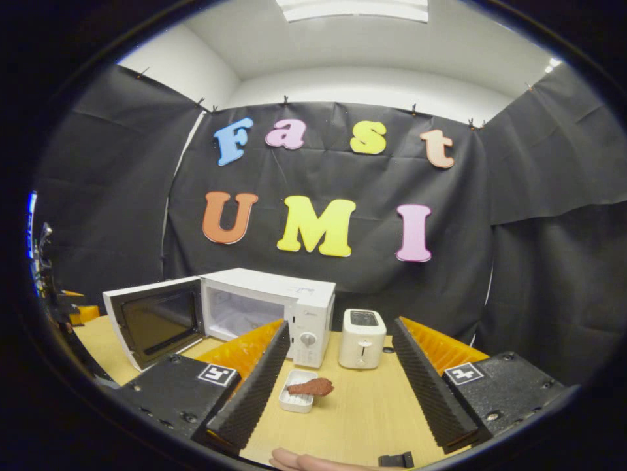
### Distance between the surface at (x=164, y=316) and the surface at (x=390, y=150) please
1263 millimeters

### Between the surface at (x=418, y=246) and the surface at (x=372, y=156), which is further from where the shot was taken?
The surface at (x=372, y=156)

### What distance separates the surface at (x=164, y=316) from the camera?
423 millimeters

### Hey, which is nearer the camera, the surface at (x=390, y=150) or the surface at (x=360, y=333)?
The surface at (x=360, y=333)

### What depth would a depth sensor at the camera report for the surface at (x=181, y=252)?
995 millimeters

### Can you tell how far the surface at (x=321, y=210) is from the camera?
1011 millimeters

